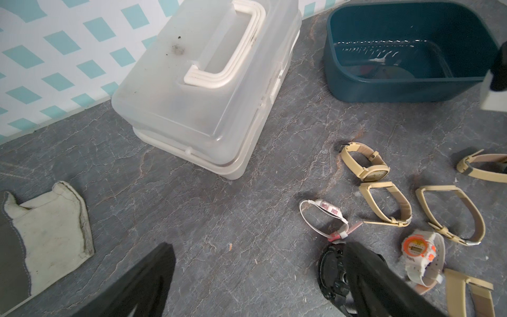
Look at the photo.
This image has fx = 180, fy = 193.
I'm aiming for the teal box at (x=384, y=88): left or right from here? Right
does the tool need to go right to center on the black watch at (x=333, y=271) Yes
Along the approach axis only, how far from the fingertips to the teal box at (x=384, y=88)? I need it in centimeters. Around 21.4 cm
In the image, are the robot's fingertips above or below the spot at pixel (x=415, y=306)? Above
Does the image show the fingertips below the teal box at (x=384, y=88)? Yes
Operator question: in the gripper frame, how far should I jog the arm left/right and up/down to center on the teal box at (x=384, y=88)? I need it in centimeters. Right: 19.1 cm, up: 5.0 cm
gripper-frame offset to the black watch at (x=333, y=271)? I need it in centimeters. Right: 8.7 cm, down: 11.1 cm, forward: 5.8 cm
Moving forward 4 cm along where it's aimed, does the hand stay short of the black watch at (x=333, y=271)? Yes
